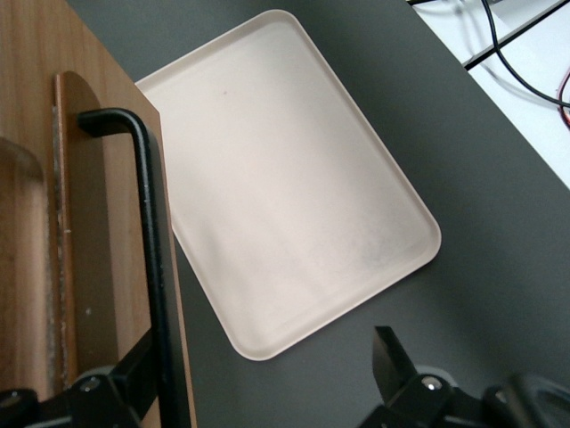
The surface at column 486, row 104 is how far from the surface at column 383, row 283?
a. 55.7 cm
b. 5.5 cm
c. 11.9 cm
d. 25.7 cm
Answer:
d. 25.7 cm
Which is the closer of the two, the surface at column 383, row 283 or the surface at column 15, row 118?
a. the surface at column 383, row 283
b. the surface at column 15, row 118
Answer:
b. the surface at column 15, row 118
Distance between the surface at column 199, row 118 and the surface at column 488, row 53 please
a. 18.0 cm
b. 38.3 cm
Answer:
b. 38.3 cm
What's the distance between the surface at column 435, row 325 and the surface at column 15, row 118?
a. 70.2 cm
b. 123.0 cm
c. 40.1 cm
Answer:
c. 40.1 cm
